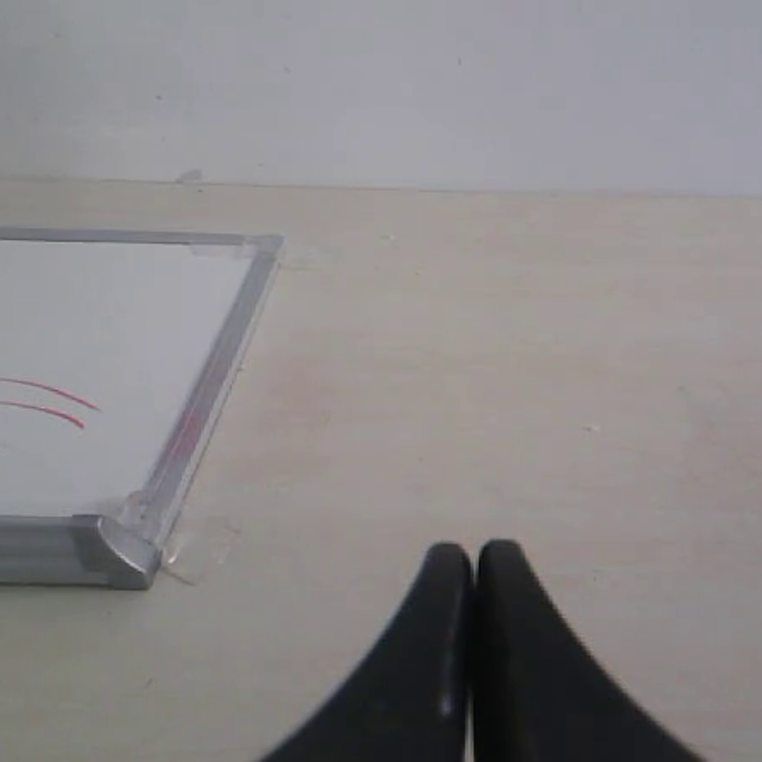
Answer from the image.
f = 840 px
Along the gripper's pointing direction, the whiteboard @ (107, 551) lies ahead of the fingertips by 174 millimeters.
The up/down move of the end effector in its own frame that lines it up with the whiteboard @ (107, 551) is 99 millimeters down.
